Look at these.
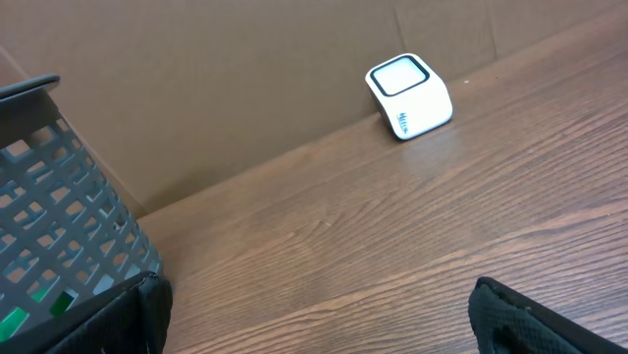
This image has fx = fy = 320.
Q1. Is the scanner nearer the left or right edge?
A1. right

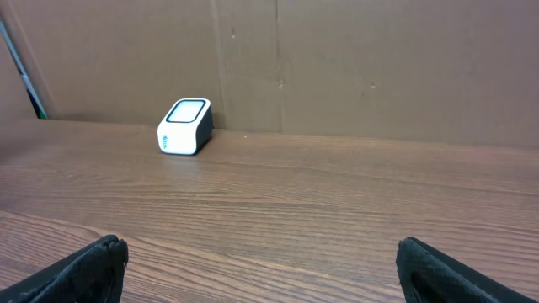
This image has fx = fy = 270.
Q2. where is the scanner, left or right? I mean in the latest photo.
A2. left

